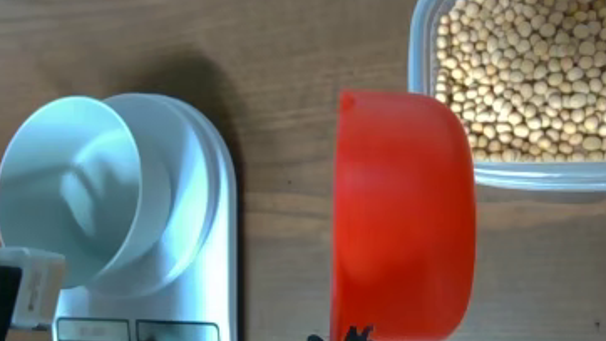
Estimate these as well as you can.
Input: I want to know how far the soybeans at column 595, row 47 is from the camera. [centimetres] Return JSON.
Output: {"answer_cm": 25.9}
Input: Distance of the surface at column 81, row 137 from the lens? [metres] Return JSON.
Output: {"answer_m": 0.380}
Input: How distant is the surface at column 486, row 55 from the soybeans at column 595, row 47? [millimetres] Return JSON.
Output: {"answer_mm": 51}
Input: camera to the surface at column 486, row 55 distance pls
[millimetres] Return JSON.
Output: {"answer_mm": 279}
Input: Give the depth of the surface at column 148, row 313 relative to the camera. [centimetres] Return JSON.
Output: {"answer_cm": 37.5}
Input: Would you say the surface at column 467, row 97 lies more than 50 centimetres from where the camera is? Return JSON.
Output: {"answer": false}
